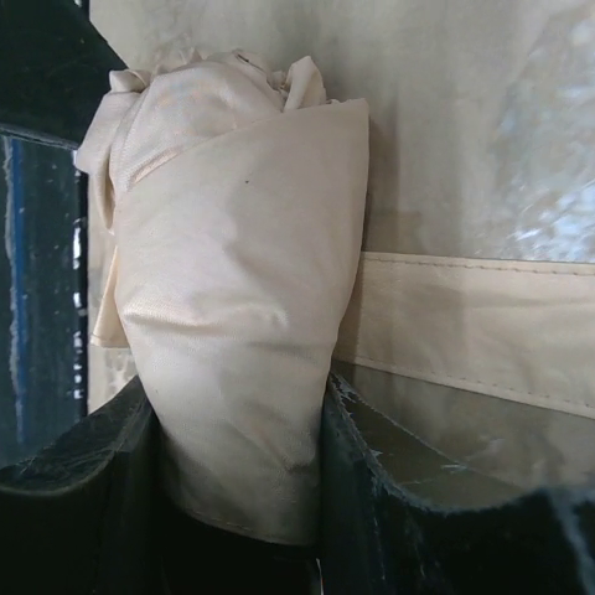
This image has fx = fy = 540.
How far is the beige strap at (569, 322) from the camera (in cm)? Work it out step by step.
Physical span ≈ 2.9 cm
Endpoints: (550, 408), (582, 264)
Apparent span = √((582 − 550)² + (408 − 264)²) = 148 px
Depth = focal length × physical span / apparent span = 540 × 2.9 / 148 = 10.6 cm
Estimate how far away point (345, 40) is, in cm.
13.3
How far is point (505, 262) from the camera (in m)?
0.11
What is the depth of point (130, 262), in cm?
10.8
